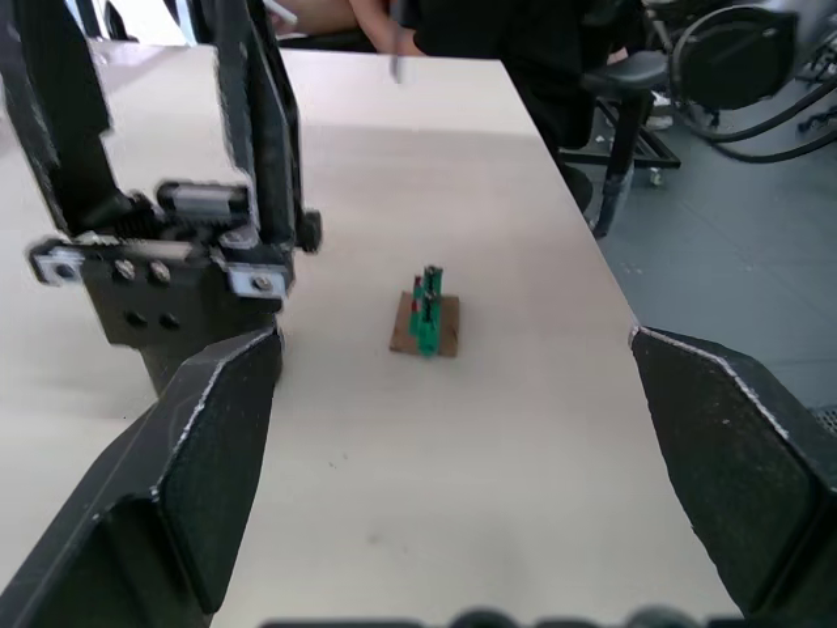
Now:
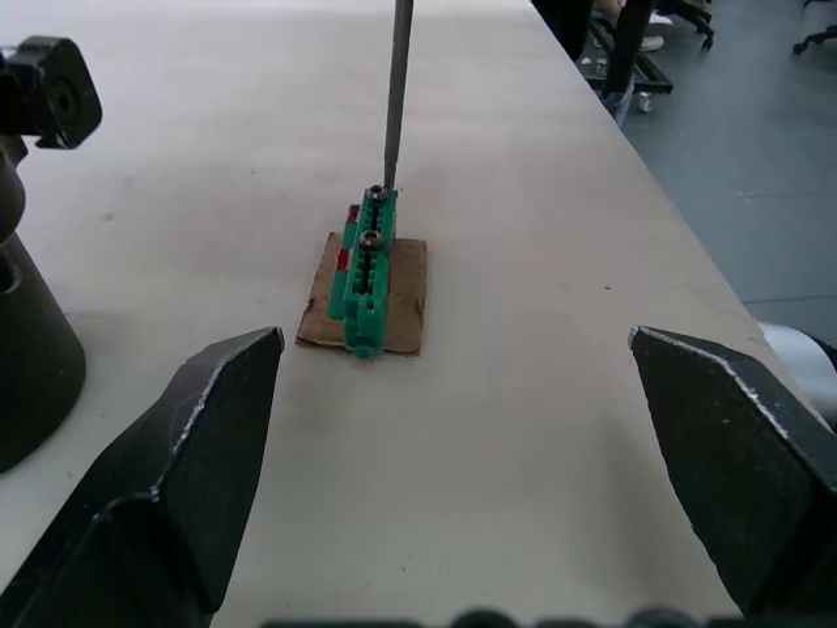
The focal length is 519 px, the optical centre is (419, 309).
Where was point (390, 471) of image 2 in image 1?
[442, 410]
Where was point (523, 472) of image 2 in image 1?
[510, 413]
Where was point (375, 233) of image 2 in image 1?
[432, 291]
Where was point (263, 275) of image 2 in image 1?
[366, 314]
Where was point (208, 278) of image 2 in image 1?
[335, 314]
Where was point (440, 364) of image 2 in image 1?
[467, 362]
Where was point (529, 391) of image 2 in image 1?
[515, 377]
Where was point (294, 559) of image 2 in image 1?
[398, 443]
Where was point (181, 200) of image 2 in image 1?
[311, 269]
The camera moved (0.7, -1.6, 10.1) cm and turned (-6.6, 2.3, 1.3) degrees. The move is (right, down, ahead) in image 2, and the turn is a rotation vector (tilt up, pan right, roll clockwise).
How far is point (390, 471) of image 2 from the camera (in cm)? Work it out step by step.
Same point in image 1: (442, 410)
Lens distortion: small
With the camera's turn undone = (442, 410) rotated by (6.6, -2.3, -1.3) degrees = (423, 349)
Shift in y = 349 − 471 = -122 px
Pixels from centre = 349 − 309 = 40 px
Depth = (focal length × move down − pixels from centre × move ahead) ÷ shift = (519 × (-1.6) − 40 × 10.1) ÷ (-122) = (-830.4 − 404) ÷ (-122) = -1234.4 ÷ (-122) = 10.1 cm
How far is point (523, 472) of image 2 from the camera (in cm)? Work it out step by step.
Same point in image 1: (510, 413)
Lens distortion: small
With the camera's turn undone = (510, 413) rotated by (6.6, -2.3, -1.3) degrees = (489, 350)
Shift in y = 350 − 472 = -122 px
Pixels from centre = 350 − 309 = 41 px
Depth = (focal length × move down − pixels from centre × move ahead) ÷ shift = (519 × (-1.6) − 41 × 10.1) ÷ (-122) = (-830.4 − 414.1) ÷ (-122) = -1244.5 ÷ (-122) = 10.2 cm
